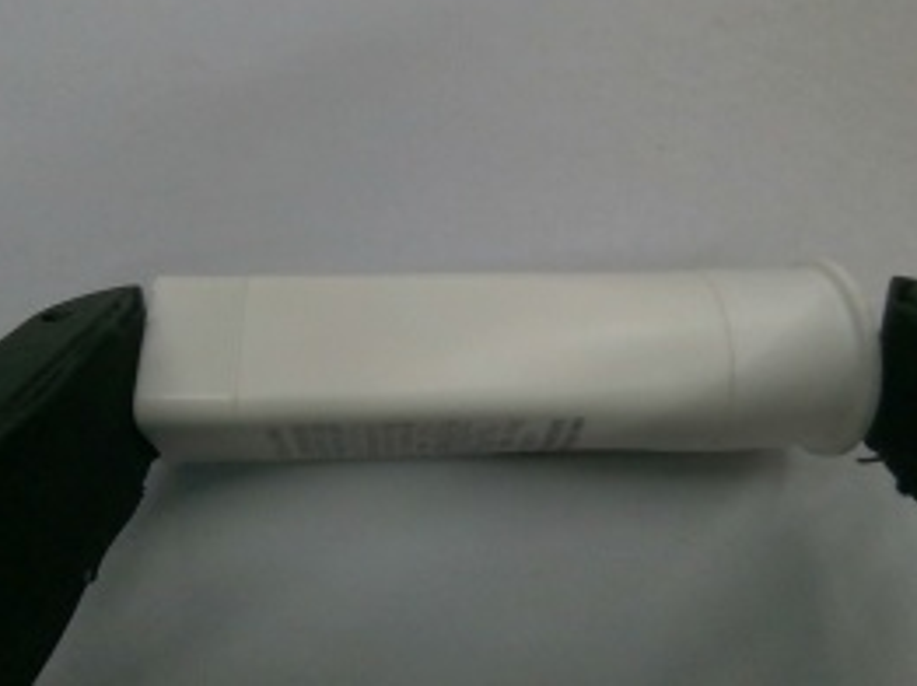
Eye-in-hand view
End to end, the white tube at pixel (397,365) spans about seventy-nine millimetres.
